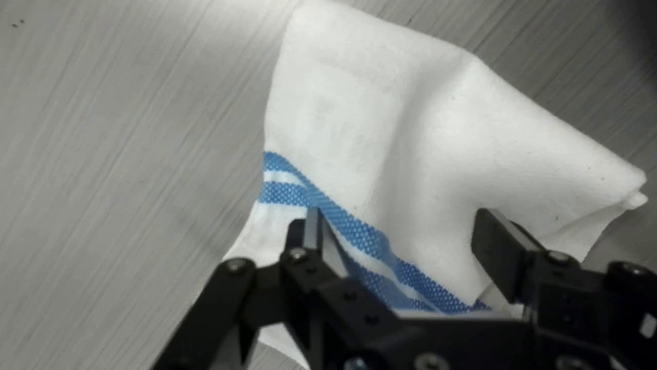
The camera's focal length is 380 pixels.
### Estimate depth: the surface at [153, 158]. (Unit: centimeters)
Its depth is about 19.3 cm.

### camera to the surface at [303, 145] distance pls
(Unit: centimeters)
I'd estimate 15.8 cm.

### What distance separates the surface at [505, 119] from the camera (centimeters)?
Around 14.4 cm.

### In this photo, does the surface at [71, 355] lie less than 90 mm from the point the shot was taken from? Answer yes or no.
No

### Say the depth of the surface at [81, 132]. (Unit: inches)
Depth: 7.7 in.

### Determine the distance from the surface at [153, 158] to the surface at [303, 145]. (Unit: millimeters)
Just about 87 mm.

